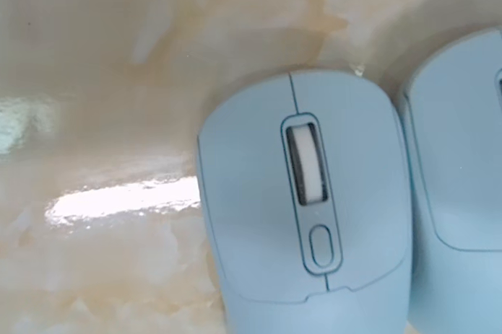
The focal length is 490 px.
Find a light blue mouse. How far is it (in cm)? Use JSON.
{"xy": [303, 151], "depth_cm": 12.7}
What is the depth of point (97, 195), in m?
0.15
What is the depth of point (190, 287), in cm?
16.4
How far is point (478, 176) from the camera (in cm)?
13.0
